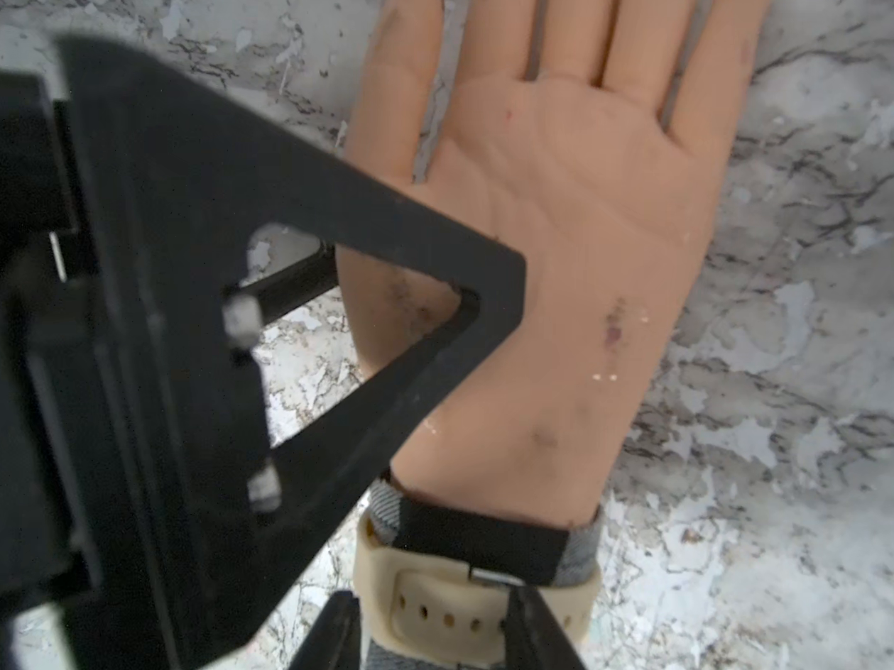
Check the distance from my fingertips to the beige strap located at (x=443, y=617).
7 mm
